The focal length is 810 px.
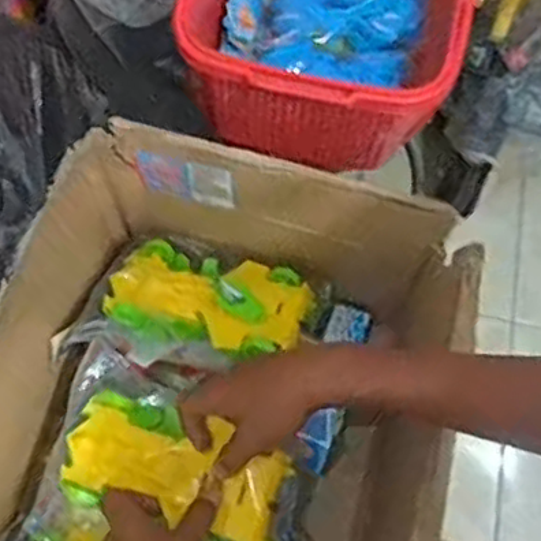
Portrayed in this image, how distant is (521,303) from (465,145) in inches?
13.11

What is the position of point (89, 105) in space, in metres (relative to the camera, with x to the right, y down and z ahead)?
(-0.275, -0.250, 1.201)

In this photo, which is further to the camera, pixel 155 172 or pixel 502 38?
pixel 502 38

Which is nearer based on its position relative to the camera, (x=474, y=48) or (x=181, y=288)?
(x=181, y=288)

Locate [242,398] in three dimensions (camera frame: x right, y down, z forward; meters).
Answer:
(-0.019, 0.084, 0.553)

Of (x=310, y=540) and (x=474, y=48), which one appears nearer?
(x=310, y=540)

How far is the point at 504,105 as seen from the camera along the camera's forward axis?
1.38 m

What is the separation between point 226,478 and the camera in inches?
23.38

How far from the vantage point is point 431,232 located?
0.62 meters

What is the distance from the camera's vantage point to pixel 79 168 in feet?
2.04

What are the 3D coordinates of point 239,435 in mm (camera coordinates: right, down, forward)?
(-22, 110, 566)

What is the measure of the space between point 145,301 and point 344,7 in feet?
1.49

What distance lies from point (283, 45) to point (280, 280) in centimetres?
35.5

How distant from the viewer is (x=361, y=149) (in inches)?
35.22

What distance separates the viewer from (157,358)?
69.5cm

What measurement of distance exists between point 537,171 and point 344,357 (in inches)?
41.14

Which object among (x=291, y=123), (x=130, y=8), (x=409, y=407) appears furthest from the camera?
(x=130, y=8)

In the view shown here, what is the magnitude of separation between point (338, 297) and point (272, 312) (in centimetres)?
7.9

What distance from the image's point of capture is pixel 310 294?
71.0 cm

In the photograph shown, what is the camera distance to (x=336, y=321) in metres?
0.75

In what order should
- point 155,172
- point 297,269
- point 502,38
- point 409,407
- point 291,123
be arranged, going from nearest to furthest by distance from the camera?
1. point 409,407
2. point 155,172
3. point 297,269
4. point 291,123
5. point 502,38

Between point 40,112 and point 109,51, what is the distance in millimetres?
139

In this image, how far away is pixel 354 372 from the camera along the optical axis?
51.7cm
